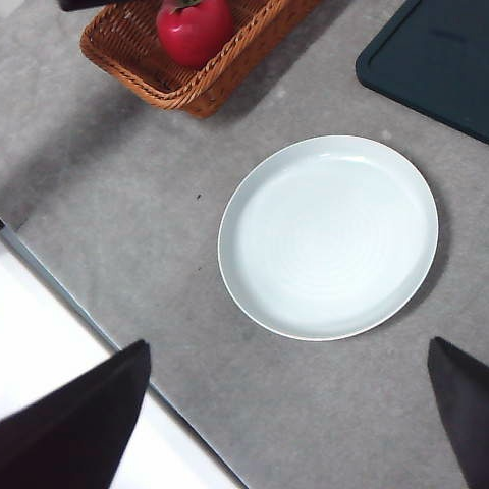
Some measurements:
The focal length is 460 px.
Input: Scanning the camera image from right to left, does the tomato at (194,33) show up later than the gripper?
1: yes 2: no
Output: 1: yes
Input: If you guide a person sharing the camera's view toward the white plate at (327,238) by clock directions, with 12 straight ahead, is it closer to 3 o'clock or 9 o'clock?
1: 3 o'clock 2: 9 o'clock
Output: 1: 3 o'clock
